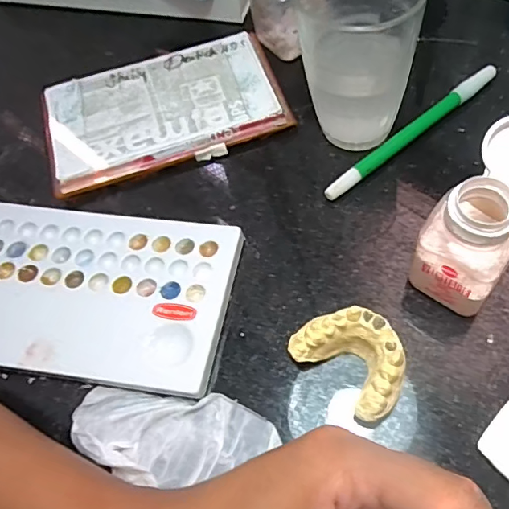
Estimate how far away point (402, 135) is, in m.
0.30
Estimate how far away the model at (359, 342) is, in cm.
23.0
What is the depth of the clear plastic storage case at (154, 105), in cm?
31.9
